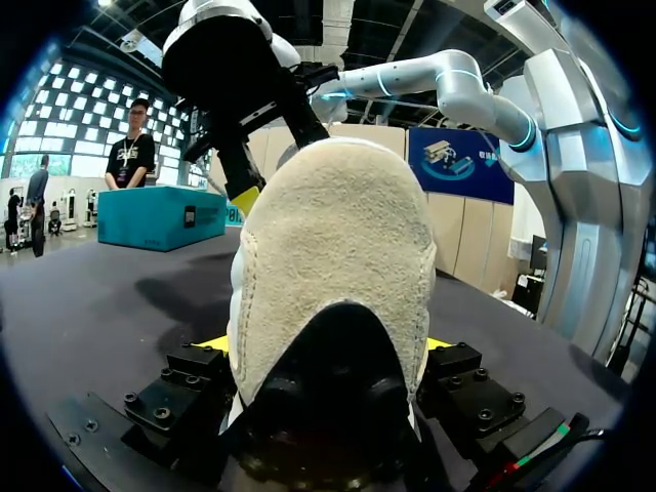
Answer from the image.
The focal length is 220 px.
Need depth of point [272, 170] from the camera.

2.340 m

Need depth of point [201, 326] from the camera.

0.158 m

Need depth of point [198, 218] from the camera.

0.505 m

